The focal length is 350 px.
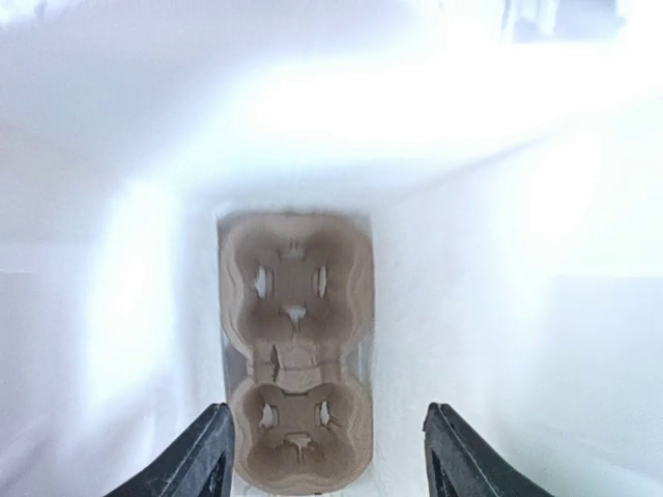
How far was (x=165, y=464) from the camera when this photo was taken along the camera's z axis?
0.06 metres

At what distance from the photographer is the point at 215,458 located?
0.08 metres

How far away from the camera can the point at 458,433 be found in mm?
73
